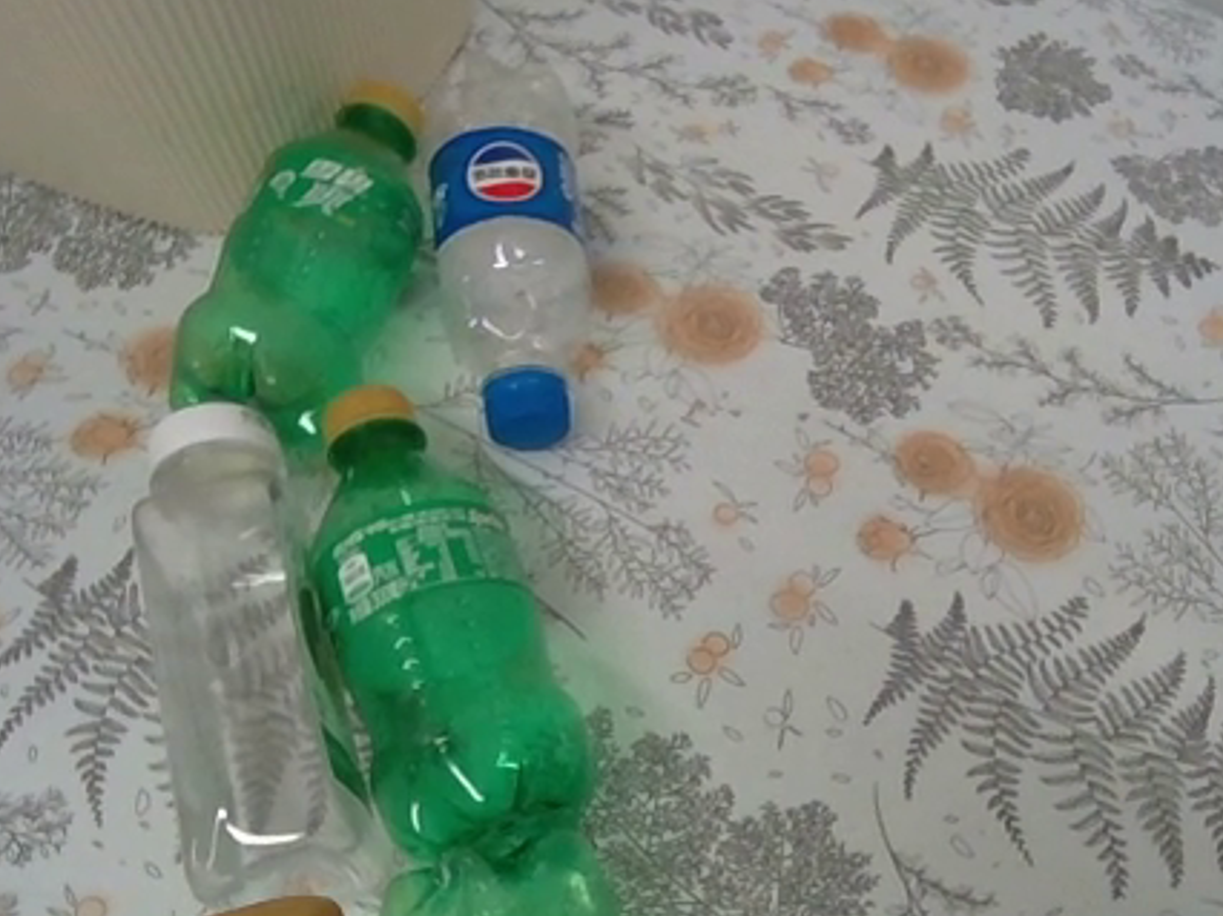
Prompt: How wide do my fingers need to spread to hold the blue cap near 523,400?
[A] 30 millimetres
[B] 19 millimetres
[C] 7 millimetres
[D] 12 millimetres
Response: [A] 30 millimetres

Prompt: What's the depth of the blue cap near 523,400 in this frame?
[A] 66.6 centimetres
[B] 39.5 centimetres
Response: [B] 39.5 centimetres

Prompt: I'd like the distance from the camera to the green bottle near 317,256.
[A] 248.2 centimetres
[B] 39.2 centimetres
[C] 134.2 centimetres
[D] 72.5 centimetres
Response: [B] 39.2 centimetres

